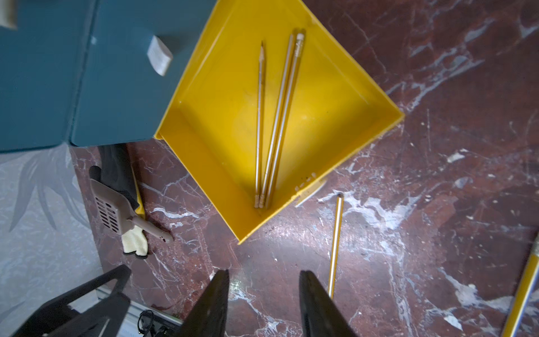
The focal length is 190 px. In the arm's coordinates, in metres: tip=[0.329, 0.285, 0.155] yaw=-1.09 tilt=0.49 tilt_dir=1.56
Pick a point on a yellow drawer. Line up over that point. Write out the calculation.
Yellow drawer: pixel (350, 116)
Spot straight below the gripper: (317, 189)
Gap right in the picture ≈ 0.027 m
Gap up in the picture ≈ 0.076 m
Picture right, in the arm's axes = (cos(yaw), sin(yaw)) = (cos(-1.09), sin(-1.09)) = (0.462, -0.887)
Picture up, in the arm's axes = (-sin(yaw), cos(yaw)) = (0.887, 0.462)
Move = gap right · picture right + gap up · picture up = 0.027 · (0.462, -0.887) + 0.076 · (0.887, 0.462) = (0.080, 0.011) m
Goal = tip + move = (0.329, 0.285) + (0.080, 0.011) = (0.409, 0.296) m
Distance to move = √(0.080² + 0.011²) = 0.081 m
Already lined up (within 0.02 m)? 0.081 ≥ 0.02, so no
